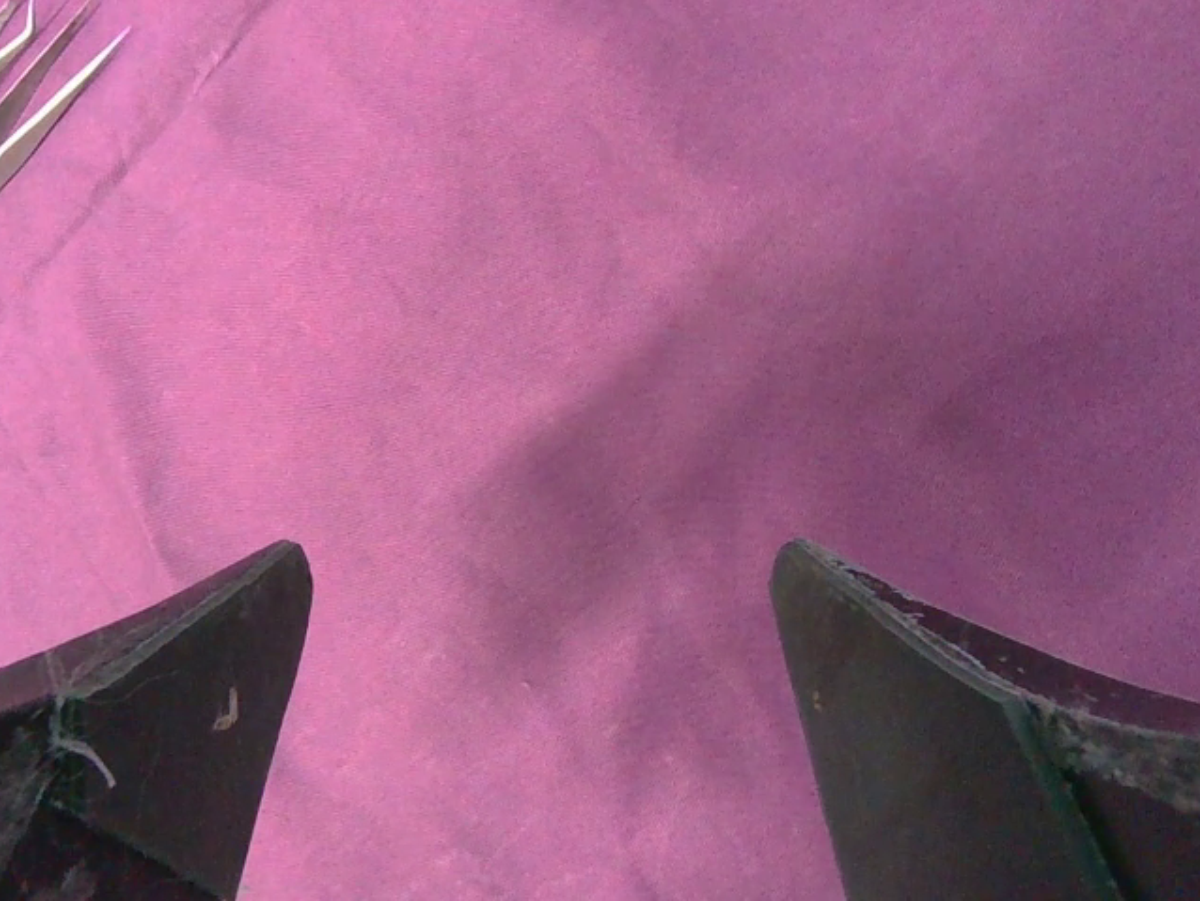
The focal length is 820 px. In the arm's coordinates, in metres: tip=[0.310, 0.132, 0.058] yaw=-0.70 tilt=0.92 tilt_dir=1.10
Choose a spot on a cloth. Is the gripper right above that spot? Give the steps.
Cloth: at (533, 298)
Going straight down, the gripper lands at: (604, 537)
Gap right in the picture ≈ -0.018 m
Gap up in the picture ≈ 0.060 m
Picture right, in the arm's axes = (cos(yaw), sin(yaw)) = (cos(-0.70), sin(-0.70)) = (0.765, -0.644)
Picture up, in the arm's axes = (-sin(yaw), cos(yaw)) = (0.644, 0.765)
Move = gap right × picture right + gap up × picture up = -0.018 × (0.765, -0.644) + 0.060 × (0.644, 0.765) = (0.025, 0.057) m
New position = tip + move = (0.310, 0.132) + (0.025, 0.057) = (0.335, 0.189) m
Distance to move = √(0.025² + 0.057²) = 0.062 m
Lined up (within 0.02 m)? 0.062 ≥ 0.02, so no
